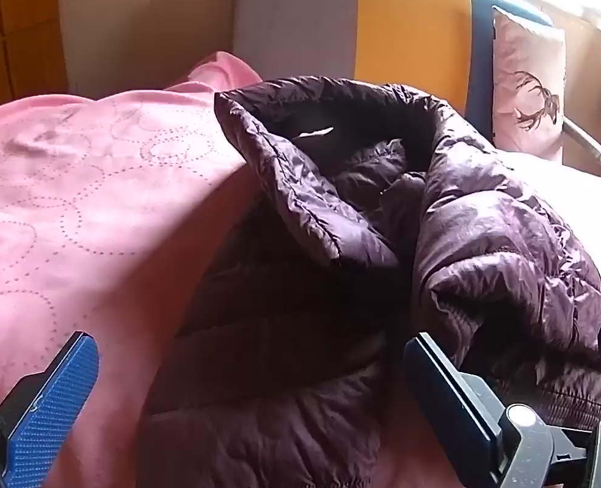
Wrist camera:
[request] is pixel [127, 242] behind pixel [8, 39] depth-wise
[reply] Nope
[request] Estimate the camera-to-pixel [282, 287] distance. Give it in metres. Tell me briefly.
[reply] About 0.25 meters from the camera.
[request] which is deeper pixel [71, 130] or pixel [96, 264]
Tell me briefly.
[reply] I'd go with pixel [71, 130].
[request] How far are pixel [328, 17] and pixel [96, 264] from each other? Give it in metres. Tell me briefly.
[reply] Somewhere around 1.07 meters.
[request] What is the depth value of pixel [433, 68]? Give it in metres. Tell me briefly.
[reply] I'd estimate 1.08 meters.
